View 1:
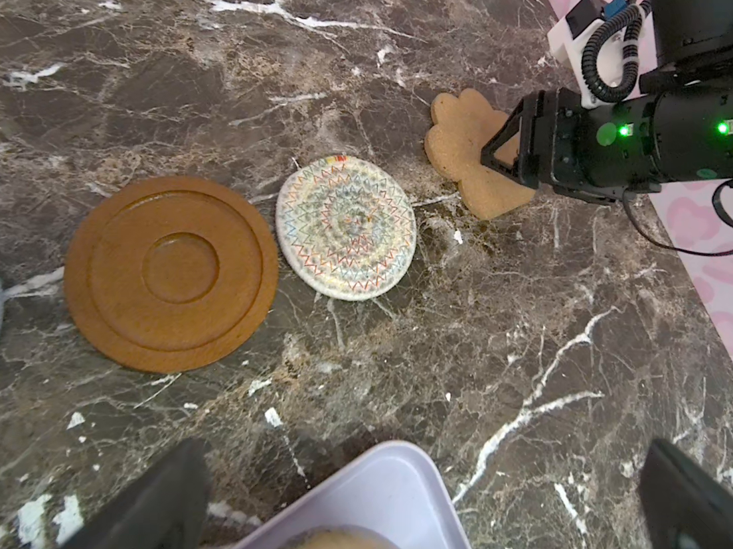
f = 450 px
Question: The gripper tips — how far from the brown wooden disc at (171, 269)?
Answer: 22.1 centimeters.

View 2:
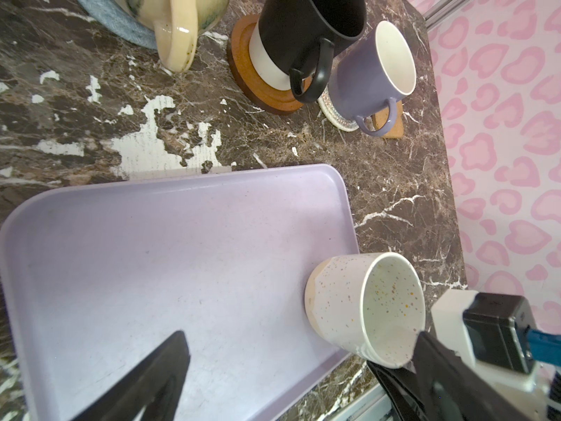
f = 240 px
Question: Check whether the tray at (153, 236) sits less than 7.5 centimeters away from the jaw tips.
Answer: No.

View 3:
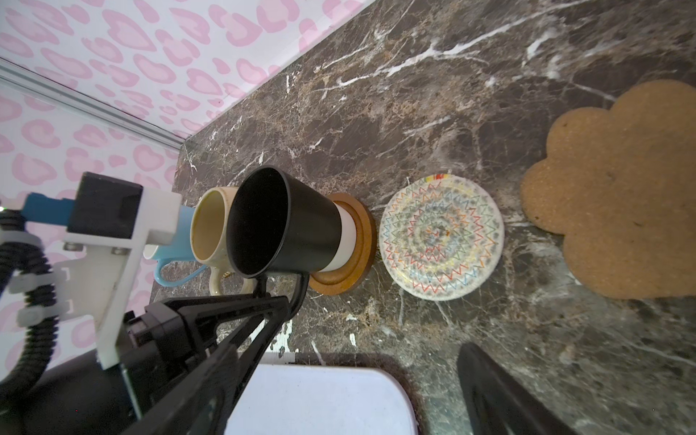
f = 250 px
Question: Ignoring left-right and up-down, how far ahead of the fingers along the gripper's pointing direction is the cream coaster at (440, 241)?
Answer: 11.7 centimeters.

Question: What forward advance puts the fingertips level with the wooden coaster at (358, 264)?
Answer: 14.2 centimeters.

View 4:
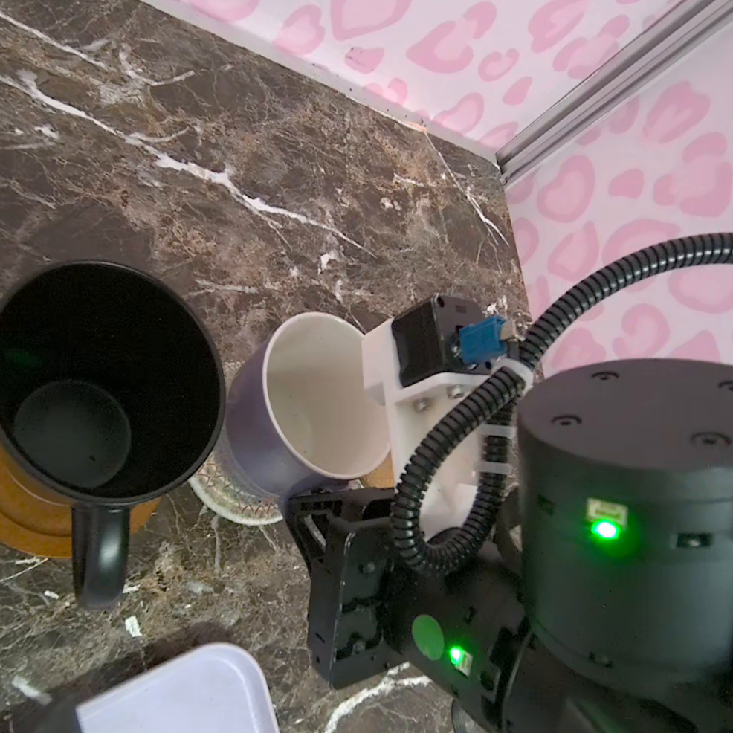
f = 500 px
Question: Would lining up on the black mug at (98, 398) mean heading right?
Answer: No.

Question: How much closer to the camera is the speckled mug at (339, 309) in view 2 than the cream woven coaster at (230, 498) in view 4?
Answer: 10.7 centimeters.

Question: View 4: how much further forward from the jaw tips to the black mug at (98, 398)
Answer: 19.4 centimeters.

